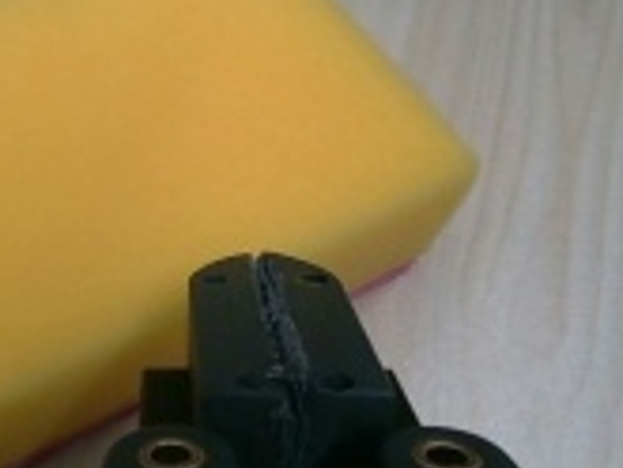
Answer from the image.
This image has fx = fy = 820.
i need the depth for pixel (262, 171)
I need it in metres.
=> Approximately 0.13m.
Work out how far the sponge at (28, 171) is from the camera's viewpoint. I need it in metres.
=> 0.11m or so.
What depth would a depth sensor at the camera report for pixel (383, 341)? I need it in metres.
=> I'd say 0.15m.
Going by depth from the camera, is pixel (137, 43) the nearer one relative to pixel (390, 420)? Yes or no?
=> No
